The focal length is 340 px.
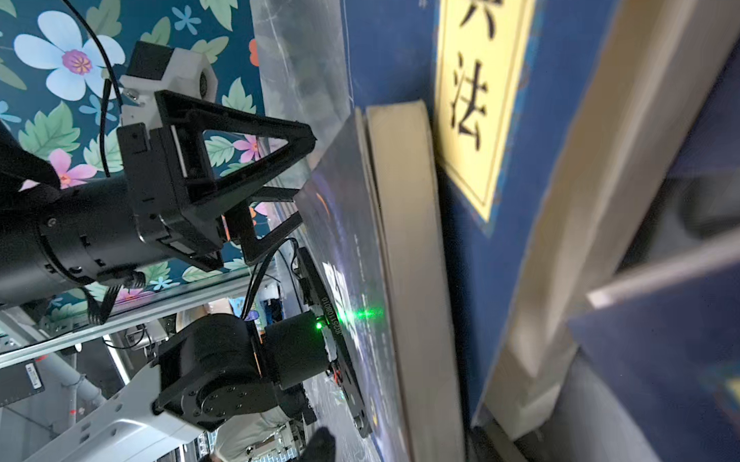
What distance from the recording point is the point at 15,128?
1.413 feet

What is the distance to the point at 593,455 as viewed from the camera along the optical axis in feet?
0.314

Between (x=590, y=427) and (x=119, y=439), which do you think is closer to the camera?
(x=590, y=427)

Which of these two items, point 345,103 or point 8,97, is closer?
point 345,103

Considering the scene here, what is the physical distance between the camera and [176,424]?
0.283 metres

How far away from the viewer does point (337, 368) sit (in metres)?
0.349

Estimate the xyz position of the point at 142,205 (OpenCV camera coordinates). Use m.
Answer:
(-0.111, -0.011, 0.179)

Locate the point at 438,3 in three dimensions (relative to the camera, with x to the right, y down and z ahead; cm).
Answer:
(1.4, -4.4, 7.2)

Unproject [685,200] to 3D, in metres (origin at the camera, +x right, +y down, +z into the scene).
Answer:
(0.056, -0.005, 0.057)

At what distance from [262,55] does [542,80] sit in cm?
38.4

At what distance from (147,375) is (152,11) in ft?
1.207

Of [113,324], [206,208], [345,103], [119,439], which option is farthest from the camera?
[113,324]

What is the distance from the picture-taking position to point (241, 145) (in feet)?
1.825

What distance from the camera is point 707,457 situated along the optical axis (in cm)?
4.5

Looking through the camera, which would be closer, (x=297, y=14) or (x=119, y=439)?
(x=297, y=14)

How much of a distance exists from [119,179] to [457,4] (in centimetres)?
22.2

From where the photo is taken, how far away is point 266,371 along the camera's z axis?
318mm

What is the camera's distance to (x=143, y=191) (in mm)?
179

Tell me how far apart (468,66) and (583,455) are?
0.365 ft

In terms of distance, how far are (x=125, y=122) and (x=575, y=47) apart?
0.229 m

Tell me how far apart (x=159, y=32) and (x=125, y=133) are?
32.0 centimetres

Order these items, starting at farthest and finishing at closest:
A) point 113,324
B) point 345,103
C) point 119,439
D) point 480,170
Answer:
1. point 113,324
2. point 119,439
3. point 345,103
4. point 480,170

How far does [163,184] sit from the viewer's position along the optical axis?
0.590 ft
